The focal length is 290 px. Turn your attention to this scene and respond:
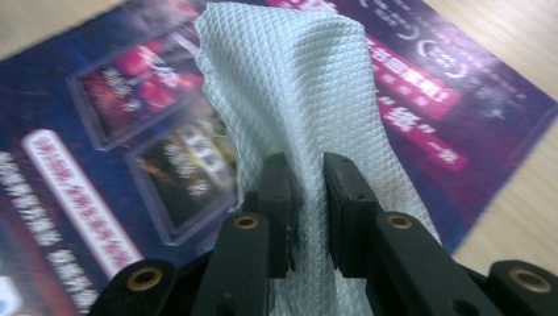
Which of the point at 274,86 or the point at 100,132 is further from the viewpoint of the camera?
the point at 100,132

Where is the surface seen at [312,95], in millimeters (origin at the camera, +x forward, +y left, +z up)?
(87, -10, 19)

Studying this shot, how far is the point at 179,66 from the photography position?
13.2 centimetres

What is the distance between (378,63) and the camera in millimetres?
146

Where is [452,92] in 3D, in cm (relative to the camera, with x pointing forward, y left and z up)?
(14.4, -8.8, 3.3)

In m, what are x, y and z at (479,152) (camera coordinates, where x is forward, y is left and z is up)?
(0.132, -0.093, 0.003)

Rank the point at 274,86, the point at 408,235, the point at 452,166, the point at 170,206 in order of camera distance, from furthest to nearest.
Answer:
1. the point at 452,166
2. the point at 170,206
3. the point at 274,86
4. the point at 408,235

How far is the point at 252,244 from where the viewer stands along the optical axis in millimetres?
57

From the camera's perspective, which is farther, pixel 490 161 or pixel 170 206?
pixel 490 161

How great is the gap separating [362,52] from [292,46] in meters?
0.03

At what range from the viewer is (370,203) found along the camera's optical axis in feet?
0.22

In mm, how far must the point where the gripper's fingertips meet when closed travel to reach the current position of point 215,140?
38

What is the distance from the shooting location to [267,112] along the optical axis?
87mm

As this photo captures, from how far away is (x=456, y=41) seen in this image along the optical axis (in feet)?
0.52

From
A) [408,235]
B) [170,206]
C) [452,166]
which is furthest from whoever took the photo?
[452,166]

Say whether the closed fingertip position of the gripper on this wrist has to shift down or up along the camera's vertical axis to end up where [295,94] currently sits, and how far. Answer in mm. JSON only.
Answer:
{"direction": "up", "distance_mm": 25}

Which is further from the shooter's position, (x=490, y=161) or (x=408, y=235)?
(x=490, y=161)

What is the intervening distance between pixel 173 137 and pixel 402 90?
0.360 ft

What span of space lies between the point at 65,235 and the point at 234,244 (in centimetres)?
7.7

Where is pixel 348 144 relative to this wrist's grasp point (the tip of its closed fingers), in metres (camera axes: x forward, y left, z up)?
(-0.019, -0.014, 0.011)

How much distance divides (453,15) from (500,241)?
14.5 centimetres

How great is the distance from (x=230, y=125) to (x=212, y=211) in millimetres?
34

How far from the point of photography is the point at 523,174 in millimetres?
140

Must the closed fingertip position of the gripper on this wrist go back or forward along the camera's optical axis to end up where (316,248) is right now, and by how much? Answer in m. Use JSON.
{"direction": "back", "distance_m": 0.035}

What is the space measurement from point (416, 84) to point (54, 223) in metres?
0.17

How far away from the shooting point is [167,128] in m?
0.12

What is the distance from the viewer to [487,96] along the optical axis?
14.6 centimetres
